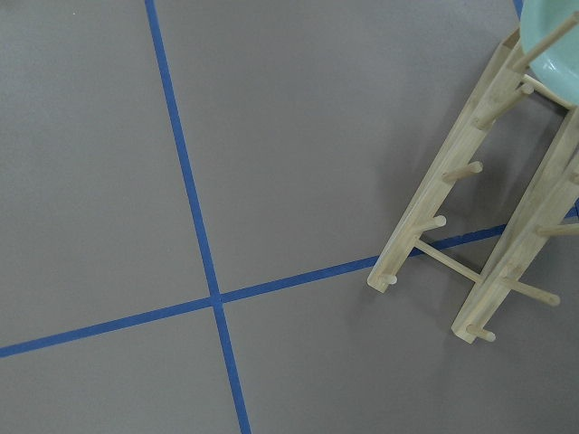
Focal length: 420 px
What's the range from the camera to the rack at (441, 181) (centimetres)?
Approximately 40.8 cm.

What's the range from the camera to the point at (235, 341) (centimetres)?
Approximately 43.9 cm.

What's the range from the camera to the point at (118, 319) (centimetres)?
Approximately 44.0 cm.

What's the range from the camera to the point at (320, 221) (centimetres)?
Approximately 44.8 cm.

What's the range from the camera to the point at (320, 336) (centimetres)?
Approximately 43.9 cm.

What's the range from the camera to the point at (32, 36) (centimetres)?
Approximately 46.3 cm.

